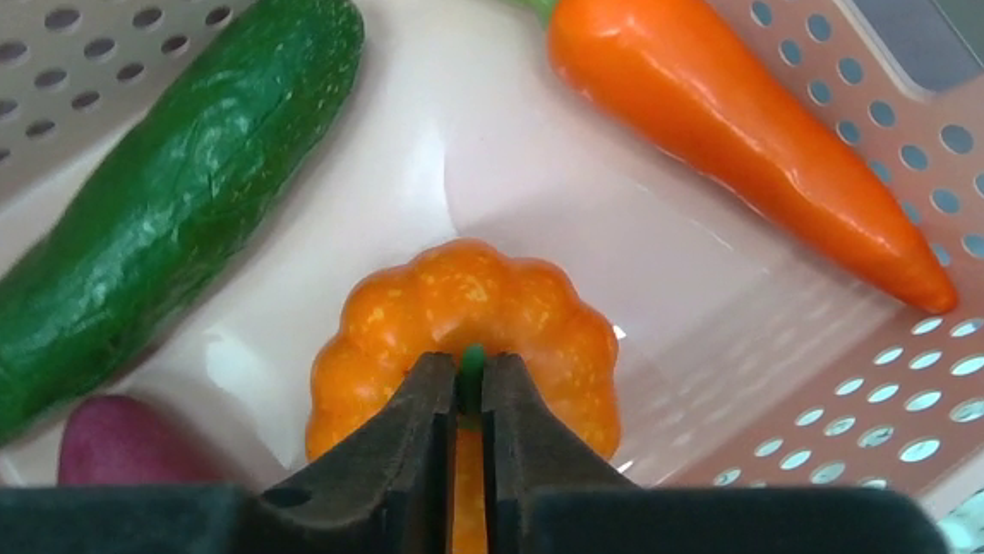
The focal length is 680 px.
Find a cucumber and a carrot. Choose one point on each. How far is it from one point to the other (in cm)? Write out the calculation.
Cucumber: pixel (179, 196), depth ≈ 16.9 cm
Carrot: pixel (636, 42), depth ≈ 18.5 cm
Gap in the image plane ≈ 12.7 cm
Depth gap = 18.5 − 16.9 = 1.6 cm
Total distance = √(gap in the image plane² + depth gap²) = √(12.7² + 1.6²) = 12.8 cm
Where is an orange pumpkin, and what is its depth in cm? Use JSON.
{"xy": [465, 295], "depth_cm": 15.3}
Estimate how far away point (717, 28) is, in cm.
18.7
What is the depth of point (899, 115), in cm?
17.8
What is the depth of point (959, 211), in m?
0.18
